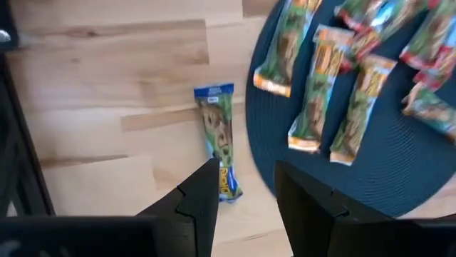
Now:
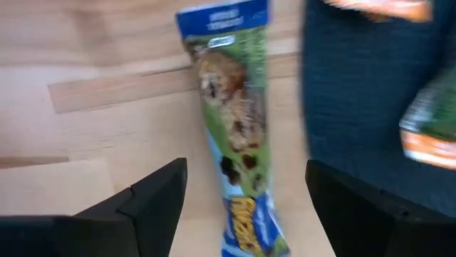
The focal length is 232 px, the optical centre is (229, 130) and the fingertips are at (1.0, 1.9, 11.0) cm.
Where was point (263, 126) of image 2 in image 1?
[230, 135]
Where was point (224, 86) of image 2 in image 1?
[215, 119]
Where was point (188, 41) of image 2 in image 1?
[197, 98]
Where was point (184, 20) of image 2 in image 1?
[197, 90]
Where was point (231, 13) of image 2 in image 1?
[218, 88]
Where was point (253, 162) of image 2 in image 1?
[227, 152]
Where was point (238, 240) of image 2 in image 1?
[219, 188]
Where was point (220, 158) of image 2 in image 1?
[212, 150]
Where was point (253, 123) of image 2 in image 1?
[226, 135]
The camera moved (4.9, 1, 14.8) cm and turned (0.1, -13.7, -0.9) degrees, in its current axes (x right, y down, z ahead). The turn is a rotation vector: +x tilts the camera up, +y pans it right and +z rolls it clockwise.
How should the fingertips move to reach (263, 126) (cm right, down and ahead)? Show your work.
In image 1: (230, 135)
Lens distortion: small
With the camera's turn undone = (230, 135) rotated by (-0.1, 13.7, 0.9) degrees = (287, 136)
Parallax in x = 287 - 263 = 24 px
Pixels from centre = 287 - 229 = 58 px
Depth = (focal length · move right - pixels from centre · move ahead) / parallax = (232 · 4.9 - 58 · 14.8) / 24 = (1136.8 - 858.4) / 24 = 278.4 / 24 = 11.6 cm
Right of the camera = (x - centre x) · depth / focal length = (263 - 229) · 11.6 / 232 = 1.7 cm
Down from the camera = (y - centre y) · depth / focal length = (126 - 130) · 11.6 / 232 = -0.2 cm
From the fingertips = (right, down, depth) - fingertips = (1.7, -0.2, 11.6) - (1.0, 1.9, 11.0) = (0.7, -2.1, 0.6) cm
If I closed now, would that point be between the fingertips? no
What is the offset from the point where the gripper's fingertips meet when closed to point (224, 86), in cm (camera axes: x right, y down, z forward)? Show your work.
In image 1: (215, 119)
Lens distortion: small
With the camera's turn undone = (215, 119) rotated by (-0.1, 13.7, 0.9) degrees = (271, 119)
Parallax in x = 271 - 224 = 47 px
Pixels from centre = 271 - 229 = 42 px
Depth = (focal length · move right - pixels from centre · move ahead) / parallax = (232 · 4.9 - 42 · 14.8) / 47 = (1136.8 - 621.6) / 47 = 515.2 / 47 = 11.0 cm
Right of the camera = (x - centre x) · depth / focal length = (224 - 229) · 11.0 / 232 = -0.2 cm
Down from the camera = (y - centre y) · depth / focal length = (86 - 130) · 11.0 / 232 = -2.1 cm
From the fingertips = (right, down, depth) - fingertips = (-0.2, -2.1, 11.0) - (1.0, 1.9, 11.0) = (-1.2, -4.0, 0.0) cm
If I closed now, would that point be between the fingertips? no
